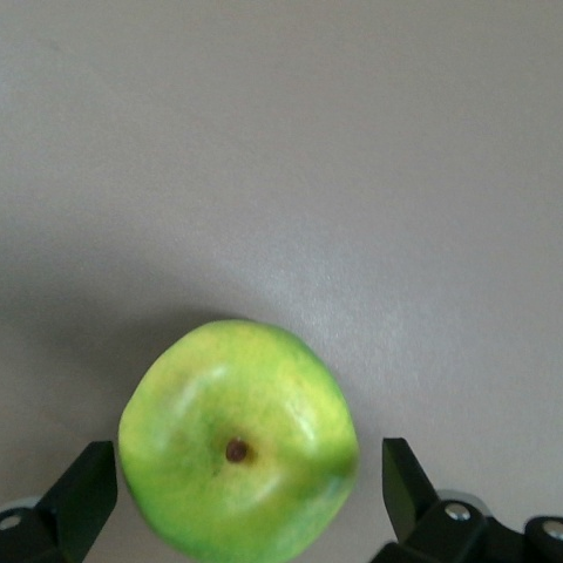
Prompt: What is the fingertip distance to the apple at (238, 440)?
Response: The gap is 4.5 cm.

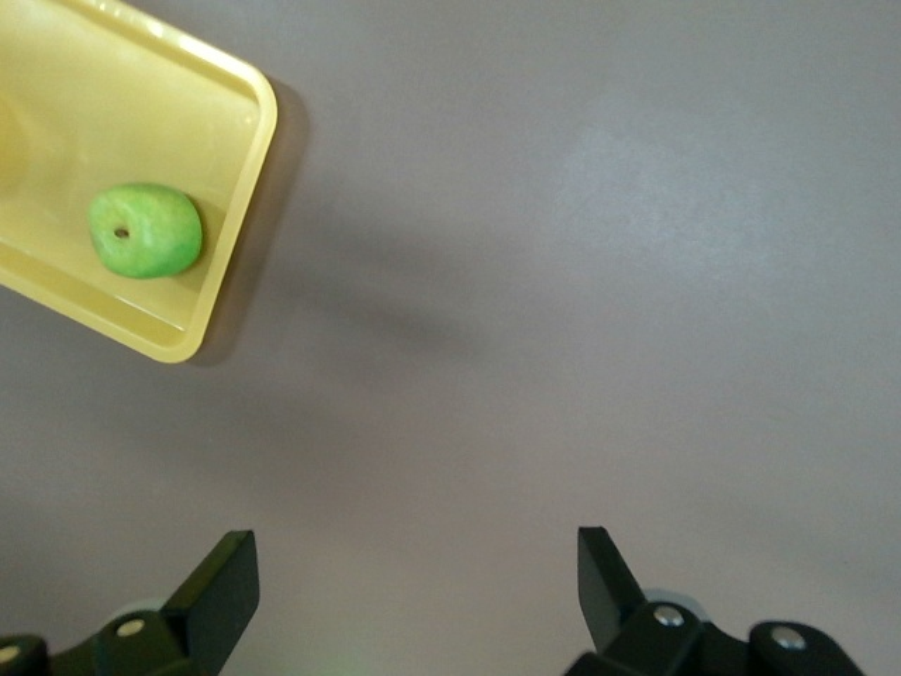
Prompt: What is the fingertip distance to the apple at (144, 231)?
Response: The gap is 36.0 cm.

